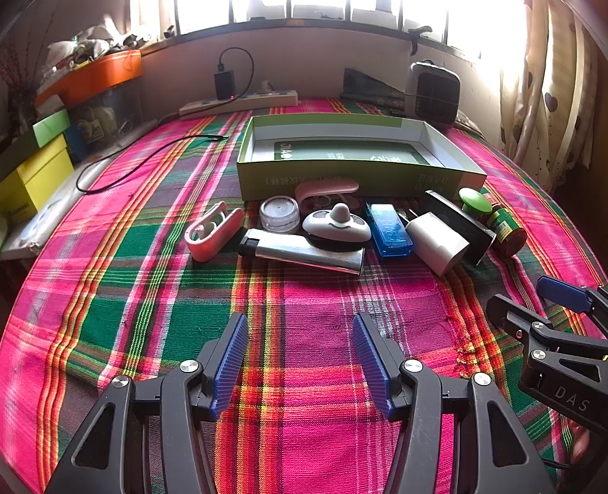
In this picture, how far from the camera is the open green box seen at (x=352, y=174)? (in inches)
around 7.4 in
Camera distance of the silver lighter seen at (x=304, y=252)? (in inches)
around 5.8 in
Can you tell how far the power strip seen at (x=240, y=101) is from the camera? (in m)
around 0.431 m
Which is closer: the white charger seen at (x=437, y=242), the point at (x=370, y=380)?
the point at (x=370, y=380)
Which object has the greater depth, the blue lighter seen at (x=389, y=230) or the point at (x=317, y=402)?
the blue lighter seen at (x=389, y=230)
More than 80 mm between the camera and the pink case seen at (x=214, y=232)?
yes
